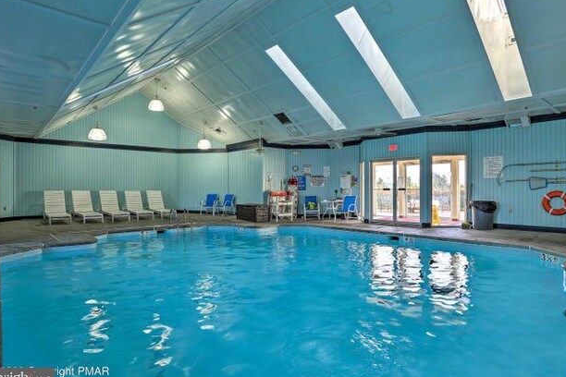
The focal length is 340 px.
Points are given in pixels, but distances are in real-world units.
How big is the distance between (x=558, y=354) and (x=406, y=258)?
3.26 m

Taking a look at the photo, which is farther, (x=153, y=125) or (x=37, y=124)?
(x=153, y=125)

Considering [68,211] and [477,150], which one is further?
[68,211]

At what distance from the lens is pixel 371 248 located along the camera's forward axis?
6786 millimetres

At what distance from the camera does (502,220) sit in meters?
8.09

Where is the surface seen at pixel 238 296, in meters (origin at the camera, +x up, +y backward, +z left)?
(-1.26, -3.99, 0.52)

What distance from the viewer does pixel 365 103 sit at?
7.53m

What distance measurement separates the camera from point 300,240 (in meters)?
7.85

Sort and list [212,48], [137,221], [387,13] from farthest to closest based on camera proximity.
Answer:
[137,221] > [212,48] > [387,13]

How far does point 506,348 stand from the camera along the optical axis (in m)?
2.67

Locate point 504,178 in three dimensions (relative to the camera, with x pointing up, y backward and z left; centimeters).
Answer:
(23, -801, -521)

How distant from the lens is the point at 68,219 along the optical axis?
10274 mm

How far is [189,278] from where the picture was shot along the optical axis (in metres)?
4.74

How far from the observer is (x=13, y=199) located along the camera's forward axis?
9968 millimetres

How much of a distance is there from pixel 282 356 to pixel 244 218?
8112 millimetres

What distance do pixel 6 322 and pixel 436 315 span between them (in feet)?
13.3

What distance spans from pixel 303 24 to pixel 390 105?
250 centimetres

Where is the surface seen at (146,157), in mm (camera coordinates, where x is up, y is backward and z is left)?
(1105, -12316, 4871)

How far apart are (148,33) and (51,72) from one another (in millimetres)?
1238

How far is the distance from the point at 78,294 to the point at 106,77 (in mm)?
2984

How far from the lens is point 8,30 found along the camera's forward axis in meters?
2.64

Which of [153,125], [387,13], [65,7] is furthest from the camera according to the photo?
[153,125]

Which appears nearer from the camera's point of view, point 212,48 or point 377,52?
point 377,52
